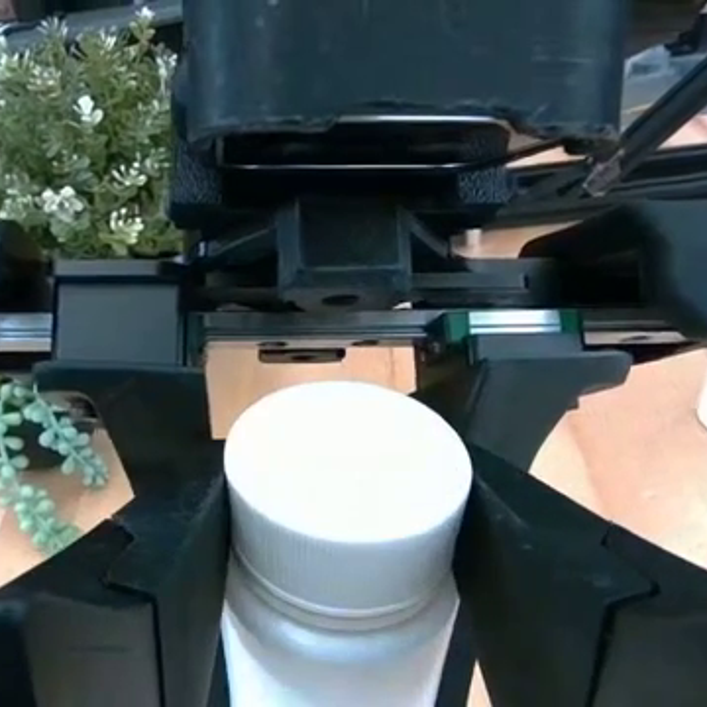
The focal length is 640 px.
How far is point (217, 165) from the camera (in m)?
0.108
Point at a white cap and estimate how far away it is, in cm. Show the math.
Location: (346, 462)
Opposite edges: (347, 381), (347, 615)
Size in pixels = 615 - 381 = 234 px
Physical size ≈ 3.9 cm
Depth = focal length * physical size / size in pixels = 640 * 3.9 / 234 = 10.7 cm
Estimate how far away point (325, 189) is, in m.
0.112
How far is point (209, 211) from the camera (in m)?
0.113
